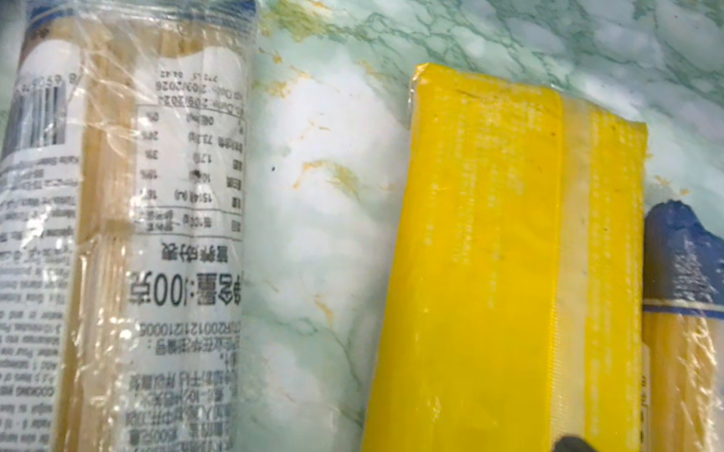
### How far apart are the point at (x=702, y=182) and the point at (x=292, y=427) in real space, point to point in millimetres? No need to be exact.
177 millimeters

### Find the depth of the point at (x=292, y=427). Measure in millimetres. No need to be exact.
181 millimeters

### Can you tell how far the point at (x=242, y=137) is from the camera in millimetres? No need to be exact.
166 millimeters

